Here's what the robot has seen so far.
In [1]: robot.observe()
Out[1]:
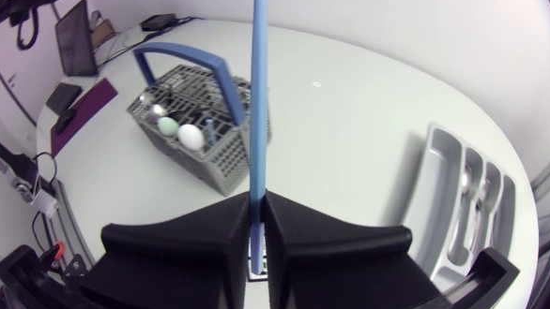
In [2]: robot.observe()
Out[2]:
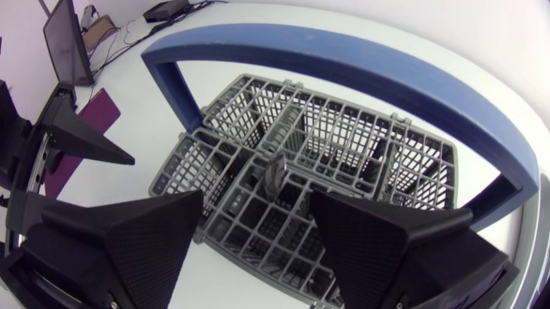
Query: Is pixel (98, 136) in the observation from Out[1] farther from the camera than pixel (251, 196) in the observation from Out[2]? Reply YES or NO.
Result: YES
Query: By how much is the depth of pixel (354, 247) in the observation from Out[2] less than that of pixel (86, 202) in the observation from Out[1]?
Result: 0.264 meters
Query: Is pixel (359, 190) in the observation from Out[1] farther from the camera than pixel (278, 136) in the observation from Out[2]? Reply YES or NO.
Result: YES
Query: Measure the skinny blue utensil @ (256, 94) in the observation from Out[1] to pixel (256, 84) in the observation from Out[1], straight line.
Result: Around 0.004 meters
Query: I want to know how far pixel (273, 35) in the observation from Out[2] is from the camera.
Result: Around 0.060 meters
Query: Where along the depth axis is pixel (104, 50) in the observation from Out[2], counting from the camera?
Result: Around 0.722 meters
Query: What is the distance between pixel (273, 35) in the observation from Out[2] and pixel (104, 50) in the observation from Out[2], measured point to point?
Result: Around 1.184 meters
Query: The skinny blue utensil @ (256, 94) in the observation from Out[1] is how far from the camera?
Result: Around 0.089 meters
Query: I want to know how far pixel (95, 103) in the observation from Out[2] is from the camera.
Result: Around 0.456 meters
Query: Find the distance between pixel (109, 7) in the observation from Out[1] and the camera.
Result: Around 1.136 meters
